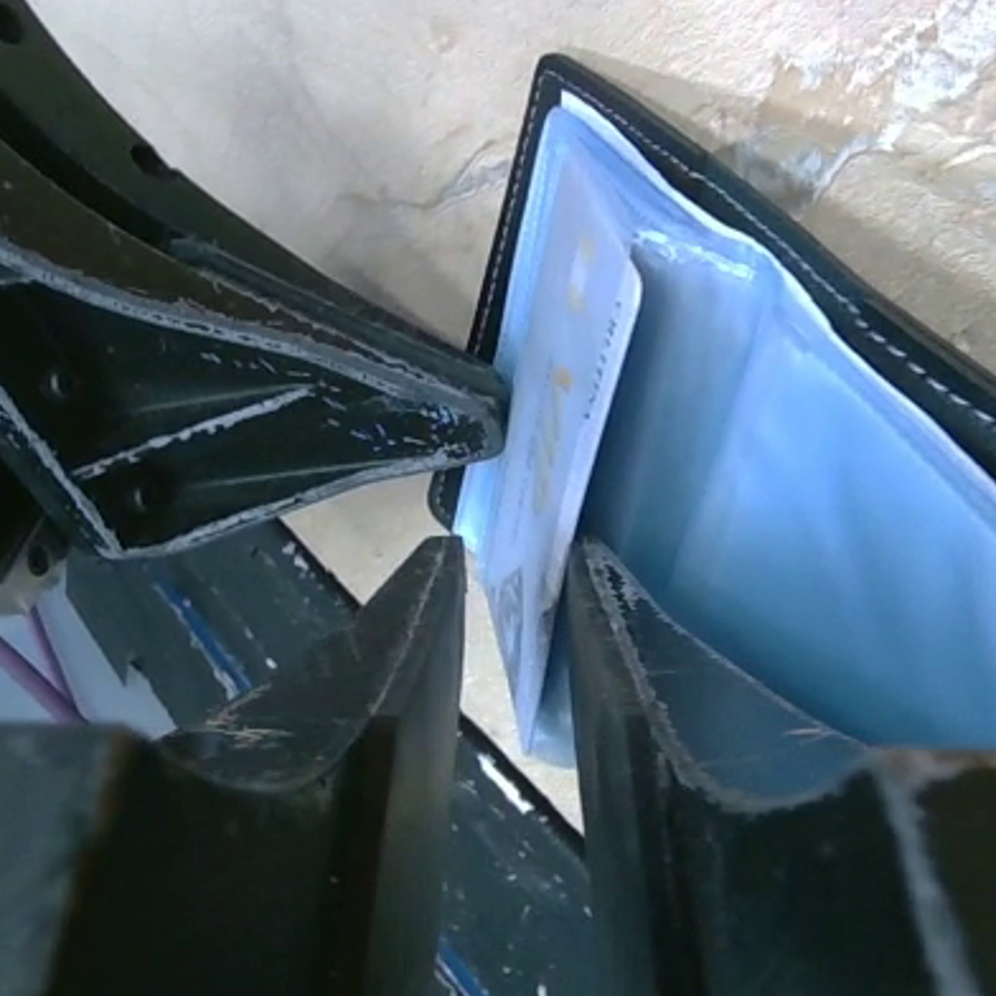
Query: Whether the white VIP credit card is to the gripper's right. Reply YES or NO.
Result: YES
